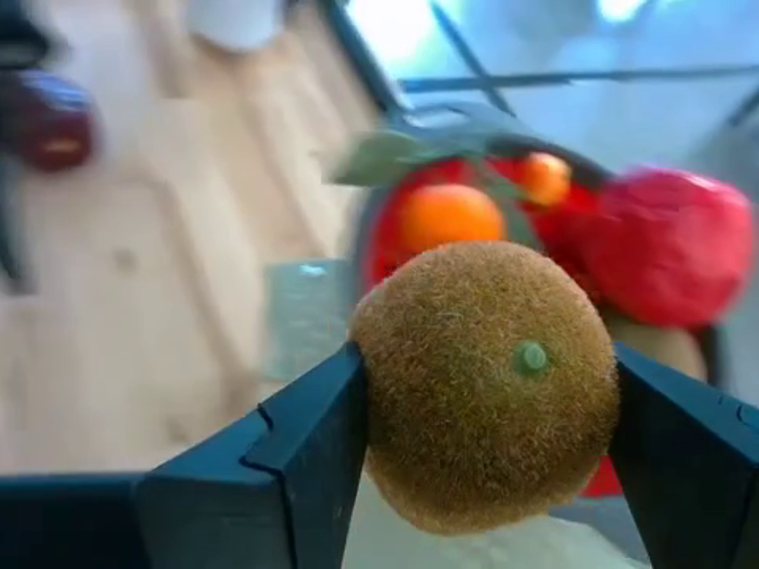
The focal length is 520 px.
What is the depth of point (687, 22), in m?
3.025
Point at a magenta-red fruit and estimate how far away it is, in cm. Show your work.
Location: (666, 237)
Endpoints: (579, 233), (752, 262)
Span in pixels = sqrt((752 - 579)^2 + (262 - 233)^2) = 175 px
True span: about 7.6 cm
Depth = focal length * true span / span in pixels = 520 * 7.6 / 175 = 22.6 cm
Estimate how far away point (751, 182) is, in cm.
235.5
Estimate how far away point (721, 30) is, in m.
3.128
